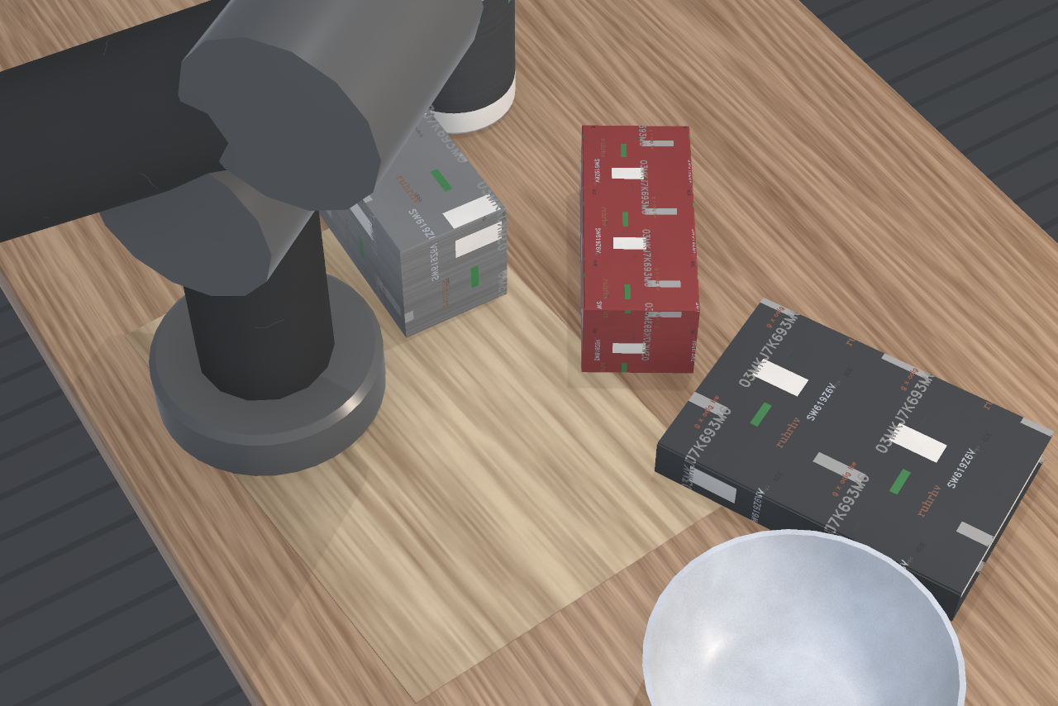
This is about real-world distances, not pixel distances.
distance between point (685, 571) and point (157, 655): 1.023 m
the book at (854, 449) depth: 1.016 m
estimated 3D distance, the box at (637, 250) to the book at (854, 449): 0.159 m
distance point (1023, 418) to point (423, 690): 0.345 m
